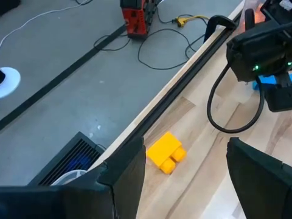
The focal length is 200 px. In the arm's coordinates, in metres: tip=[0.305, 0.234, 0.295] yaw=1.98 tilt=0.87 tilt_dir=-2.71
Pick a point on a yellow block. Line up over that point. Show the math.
Yellow block: pixel (165, 151)
Where the gripper would land: (179, 201)
Error right in the image ~ -0.025 m
Error up in the image ~ 0.086 m
Image right, in the arm's axes = (cos(yaw), sin(yaw)) = (cos(1.98), sin(1.98)) = (-0.398, 0.917)
Image up, in the arm's axes = (-sin(yaw), cos(yaw)) = (-0.917, -0.398)
Move = error right * image right + error up * image up = -0.025 * (-0.398, 0.917) + 0.086 * (-0.917, -0.398) = (-0.069, -0.057) m
New position = tip + move = (0.305, 0.234) + (-0.069, -0.057) = (0.236, 0.177) m
Distance to move = sqrt((-0.069)**2 + (-0.057)**2) = 0.089 m
Lined up before moving (within 0.02 m)? 0.089 >= 0.02, so no
